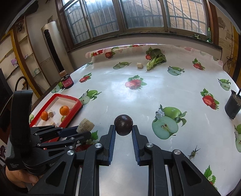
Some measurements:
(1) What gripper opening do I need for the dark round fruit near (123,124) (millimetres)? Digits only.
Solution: 24
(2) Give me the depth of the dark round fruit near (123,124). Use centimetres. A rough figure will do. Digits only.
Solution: 11
